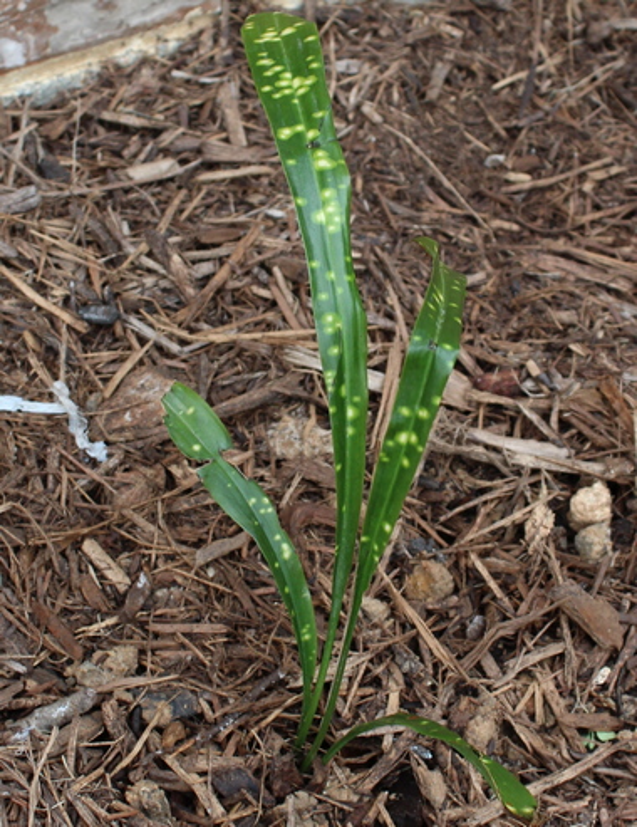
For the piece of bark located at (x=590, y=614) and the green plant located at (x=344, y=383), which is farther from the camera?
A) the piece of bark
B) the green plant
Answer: A
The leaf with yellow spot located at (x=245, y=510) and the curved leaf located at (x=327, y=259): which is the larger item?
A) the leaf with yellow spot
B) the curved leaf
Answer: B
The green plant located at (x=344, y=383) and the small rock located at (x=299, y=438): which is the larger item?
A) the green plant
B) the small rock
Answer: A
